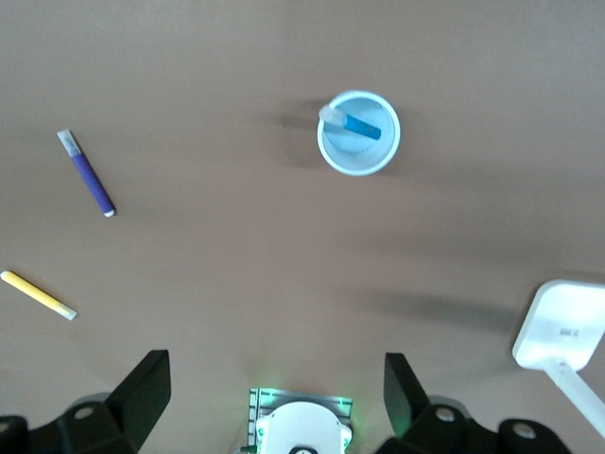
Q: Check the distance from my fingertips to the blue cup seen at column 371, row 156.
Options: 33.4 centimeters | 57.1 centimeters | 19.5 centimeters | 97.7 centimeters
A: 33.4 centimeters
Q: What does the arm have to do, in the gripper's frame, to bring its fingertips to the blue marker seen at column 357, row 124?
Options: right 7.5 centimeters, down 14.9 centimeters, forward 28.0 centimeters | right 7.5 centimeters, up 14.9 centimeters, forward 28.0 centimeters | left 7.5 centimeters, down 14.9 centimeters, forward 28.0 centimeters | left 7.5 centimeters, up 14.9 centimeters, forward 28.0 centimeters
A: right 7.5 centimeters, up 14.9 centimeters, forward 28.0 centimeters
